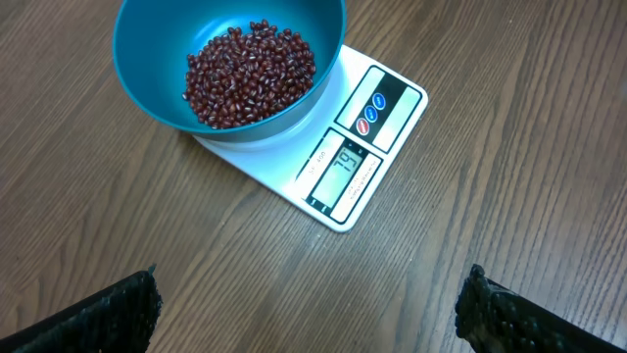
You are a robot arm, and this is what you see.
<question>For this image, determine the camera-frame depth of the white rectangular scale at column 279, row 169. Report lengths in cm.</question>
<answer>The white rectangular scale at column 279, row 169 appears at a camera distance of 27.7 cm.</answer>
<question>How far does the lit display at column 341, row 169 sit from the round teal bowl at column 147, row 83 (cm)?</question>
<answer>The lit display at column 341, row 169 lies at a distance from the round teal bowl at column 147, row 83 of about 16.8 cm.</answer>
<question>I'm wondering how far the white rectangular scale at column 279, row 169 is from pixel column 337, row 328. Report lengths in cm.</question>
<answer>Taking depth into account, pixel column 337, row 328 and the white rectangular scale at column 279, row 169 are 14.1 cm apart.</answer>
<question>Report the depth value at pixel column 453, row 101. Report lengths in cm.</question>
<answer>The camera is separated from pixel column 453, row 101 by 30.2 cm.</answer>
